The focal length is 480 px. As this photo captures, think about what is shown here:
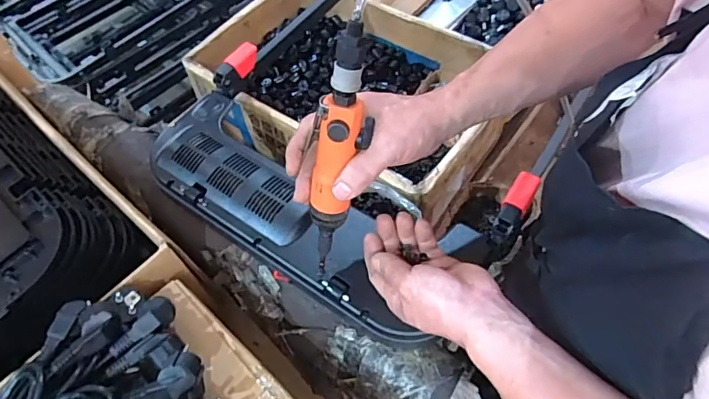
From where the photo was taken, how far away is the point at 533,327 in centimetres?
42.9

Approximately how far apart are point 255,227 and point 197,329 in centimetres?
13.7

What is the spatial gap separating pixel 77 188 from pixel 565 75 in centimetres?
59.6

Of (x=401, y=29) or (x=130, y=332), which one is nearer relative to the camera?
(x=130, y=332)

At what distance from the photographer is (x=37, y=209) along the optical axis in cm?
53.3

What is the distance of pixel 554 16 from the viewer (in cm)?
45.5

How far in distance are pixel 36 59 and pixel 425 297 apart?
1461 mm

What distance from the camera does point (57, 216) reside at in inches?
21.08

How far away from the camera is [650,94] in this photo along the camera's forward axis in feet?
1.116

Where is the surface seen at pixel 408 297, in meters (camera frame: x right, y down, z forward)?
(0.051, 0.093, 0.462)

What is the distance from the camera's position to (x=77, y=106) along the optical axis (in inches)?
31.15

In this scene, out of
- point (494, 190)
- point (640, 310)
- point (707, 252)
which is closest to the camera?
point (707, 252)

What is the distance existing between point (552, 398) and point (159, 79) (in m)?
1.466

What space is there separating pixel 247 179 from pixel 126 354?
253mm

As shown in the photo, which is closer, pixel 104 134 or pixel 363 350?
pixel 363 350

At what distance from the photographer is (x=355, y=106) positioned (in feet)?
1.339

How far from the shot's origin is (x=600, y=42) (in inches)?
17.61

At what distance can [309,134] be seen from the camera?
444 millimetres

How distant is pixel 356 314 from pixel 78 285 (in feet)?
1.029

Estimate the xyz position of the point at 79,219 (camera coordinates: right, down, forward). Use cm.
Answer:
(-32.9, 2.3, 56.1)

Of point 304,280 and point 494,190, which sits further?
point 494,190

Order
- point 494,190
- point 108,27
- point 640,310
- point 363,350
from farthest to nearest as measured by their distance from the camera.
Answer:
1. point 108,27
2. point 494,190
3. point 363,350
4. point 640,310

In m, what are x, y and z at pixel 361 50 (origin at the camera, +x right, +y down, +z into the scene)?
(0.005, -0.118, 0.375)
